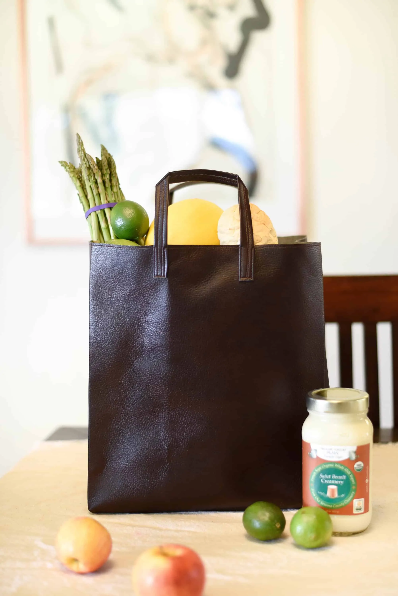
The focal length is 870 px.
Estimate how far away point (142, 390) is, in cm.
107.9
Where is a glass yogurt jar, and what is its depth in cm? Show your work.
Location: (339, 458)
Edges: (333, 388), (345, 535)
Size in pixels = sqrt((345 - 333)^2 + (535 - 388)^2) = 147 px
Real size ≈ 16.9 cm
Depth = focal length * real size / size in pixels = 870 * 16.9 / 147 = 100.0 cm
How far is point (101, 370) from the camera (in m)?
1.084
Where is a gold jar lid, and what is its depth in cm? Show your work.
Location: (338, 400)
Edges: (306, 400), (368, 401)
Size in pixels = sqrt((368 - 306)^2 + (401 - 400)^2) = 62 px
Real size ≈ 7.2 cm
Depth = focal length * real size / size in pixels = 870 * 7.2 / 62 = 101.0 cm
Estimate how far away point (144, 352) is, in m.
1.079
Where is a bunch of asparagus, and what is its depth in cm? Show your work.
Location: (96, 189)
Edges: (77, 134), (106, 241)
Size in pixels = sqrt((106 - 77)^2 + (241 - 134)^2) = 111 px
Real size ≈ 15.5 cm
Depth = focal length * real size / size in pixels = 870 * 15.5 / 111 = 121.5 cm
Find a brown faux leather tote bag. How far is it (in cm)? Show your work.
Location: (202, 368)
Edges: (176, 511), (233, 174)
Size in pixels = sqrt((233 - 176)^2 + (511 - 174)^2) = 342 px
Real size ≈ 42.5 cm
Depth = focal length * real size / size in pixels = 870 * 42.5 / 342 = 108.1 cm
